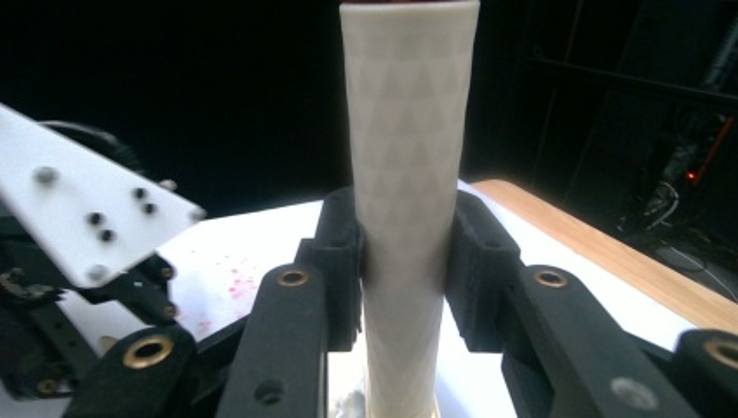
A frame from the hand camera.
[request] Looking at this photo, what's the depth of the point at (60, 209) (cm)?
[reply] 12.2
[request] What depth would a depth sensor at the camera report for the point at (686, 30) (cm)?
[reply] 111.1
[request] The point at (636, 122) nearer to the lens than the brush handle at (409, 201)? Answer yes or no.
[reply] no
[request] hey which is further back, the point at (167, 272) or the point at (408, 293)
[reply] point at (167, 272)
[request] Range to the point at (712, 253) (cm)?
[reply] 151.0
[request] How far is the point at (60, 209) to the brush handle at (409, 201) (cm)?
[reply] 11.8
